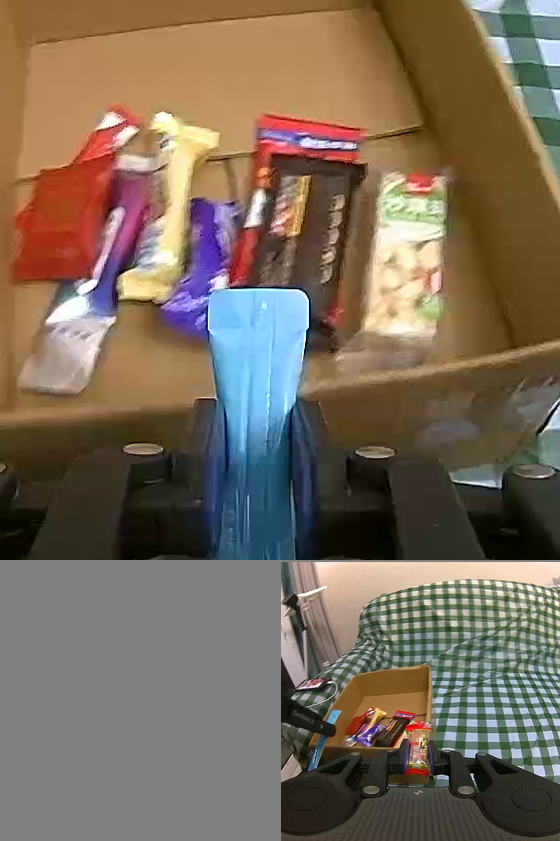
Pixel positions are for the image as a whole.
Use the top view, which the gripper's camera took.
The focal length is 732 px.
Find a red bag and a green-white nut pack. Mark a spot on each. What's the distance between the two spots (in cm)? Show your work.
Red bag: pixel (304, 146), depth ~ 44.4 cm
Green-white nut pack: pixel (410, 248), depth ~ 37.3 cm
Difference in the image plane ~ 8.0 cm
Depth difference = 44.4 - 37.3 = 7.1 cm
Total distance = sqrt(difference in the image plane**2 + depth difference**2) = sqrt(8.0**2 + 7.1**2) = 10.7 cm
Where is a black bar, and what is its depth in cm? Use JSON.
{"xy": [312, 239], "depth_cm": 38.2}
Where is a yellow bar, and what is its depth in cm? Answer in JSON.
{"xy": [167, 214], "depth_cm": 39.1}
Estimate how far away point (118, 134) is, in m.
0.445
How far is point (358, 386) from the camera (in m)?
0.258
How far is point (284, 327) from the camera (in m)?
0.155
